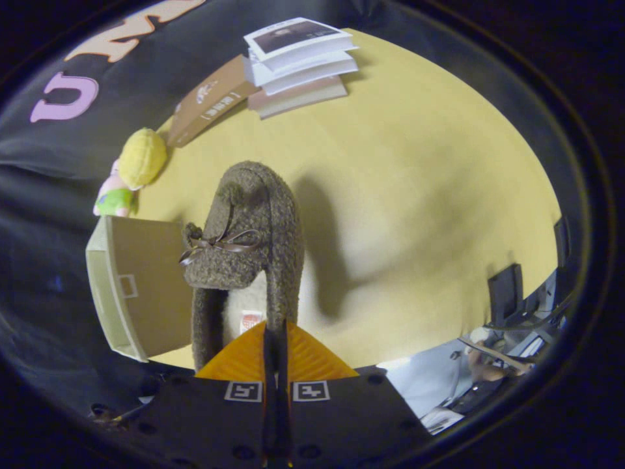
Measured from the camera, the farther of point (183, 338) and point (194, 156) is point (194, 156).
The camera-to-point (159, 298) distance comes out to 27.2 cm.
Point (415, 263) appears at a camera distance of 24.5 cm.
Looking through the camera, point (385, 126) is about 27.8 cm away.
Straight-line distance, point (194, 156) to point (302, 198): 30.7 cm.
